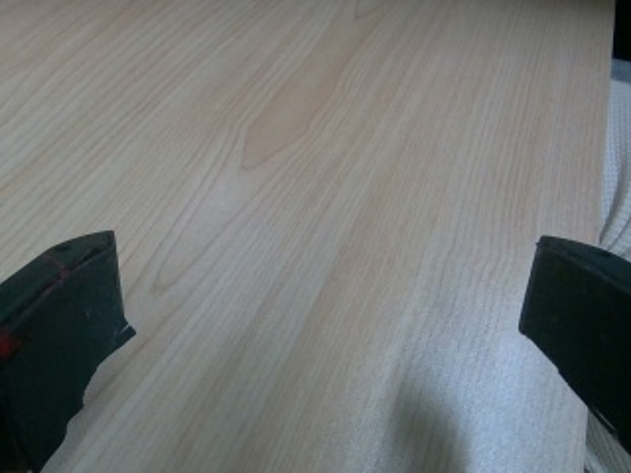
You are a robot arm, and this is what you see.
i need the depth for the surface at <62, 58>
Measure in metres.
0.206

quick q: the surface at <227, 115> under 0.1 m from the cam? (Y/N)
N

Is the surface at <507, 286> farther from the camera than the surface at <533, 188>, or is it the other way around?
surface at <533, 188>

From the camera, how far is the surface at <557, 227>? Measure in metres.
0.159

What depth does the camera see the surface at <16, 148> at? Measure in metres.
0.167

Tell me the distance from the viewpoint to the surface at <215, 119>. Measure in metres.
0.184

